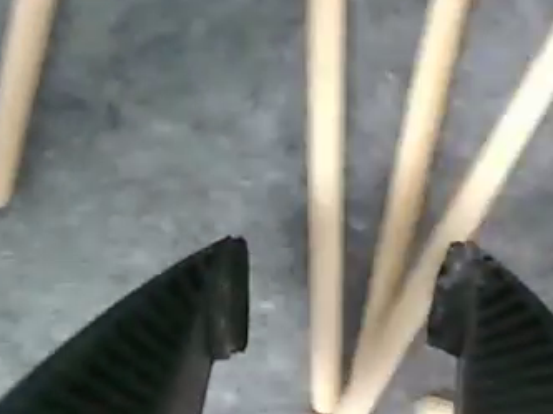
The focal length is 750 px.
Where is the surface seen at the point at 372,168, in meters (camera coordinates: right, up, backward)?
(0.017, 0.007, -0.131)

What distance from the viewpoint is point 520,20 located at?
0.393ft

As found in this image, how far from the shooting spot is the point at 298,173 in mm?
132

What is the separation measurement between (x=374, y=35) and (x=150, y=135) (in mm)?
42

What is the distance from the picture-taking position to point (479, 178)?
5.07 inches

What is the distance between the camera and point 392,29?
4.78 inches

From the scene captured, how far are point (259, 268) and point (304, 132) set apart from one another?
0.091 feet

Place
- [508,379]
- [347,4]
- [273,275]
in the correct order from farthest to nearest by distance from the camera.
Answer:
1. [273,275]
2. [347,4]
3. [508,379]

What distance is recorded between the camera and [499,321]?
0.107m

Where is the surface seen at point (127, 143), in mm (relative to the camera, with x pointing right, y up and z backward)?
(-26, 11, -132)

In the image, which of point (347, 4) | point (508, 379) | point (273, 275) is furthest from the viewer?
point (273, 275)

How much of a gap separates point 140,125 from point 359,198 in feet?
0.133

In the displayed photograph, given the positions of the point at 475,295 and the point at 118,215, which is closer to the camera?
the point at 475,295

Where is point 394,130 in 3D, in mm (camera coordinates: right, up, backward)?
(20, 13, -128)

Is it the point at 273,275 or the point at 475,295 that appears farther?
the point at 273,275

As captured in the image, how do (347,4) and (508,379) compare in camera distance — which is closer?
(508,379)

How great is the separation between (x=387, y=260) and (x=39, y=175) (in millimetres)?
64

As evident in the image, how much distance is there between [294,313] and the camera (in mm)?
144

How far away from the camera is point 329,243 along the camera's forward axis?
0.134m

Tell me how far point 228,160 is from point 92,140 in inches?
0.94

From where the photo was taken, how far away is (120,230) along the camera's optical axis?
0.138 meters

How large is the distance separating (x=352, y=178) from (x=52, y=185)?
0.053m

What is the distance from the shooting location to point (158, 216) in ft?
0.449
